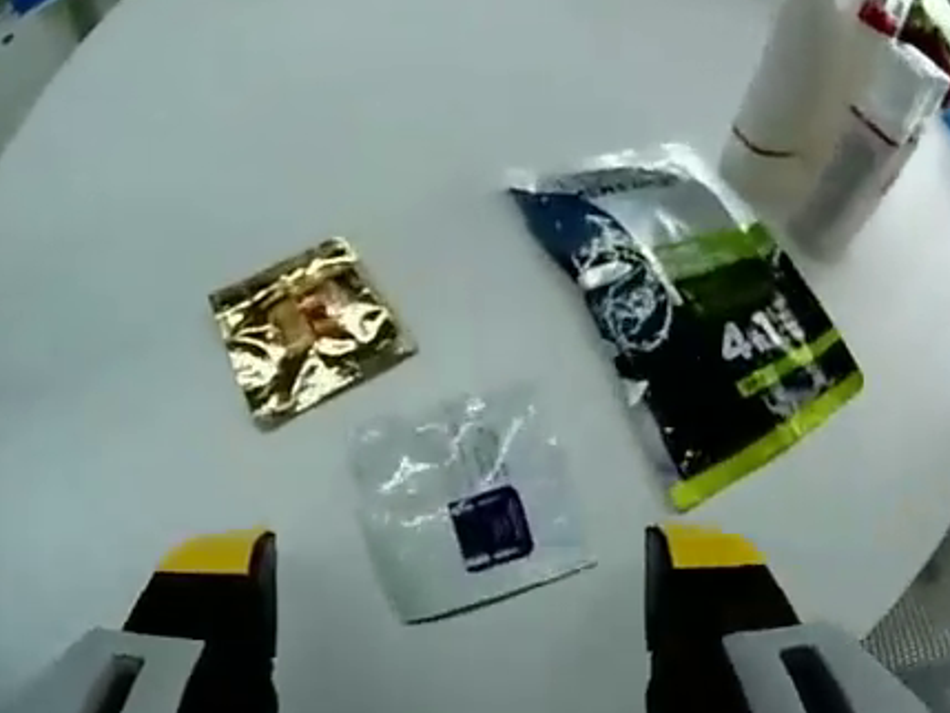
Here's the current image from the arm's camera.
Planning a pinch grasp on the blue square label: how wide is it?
21 mm
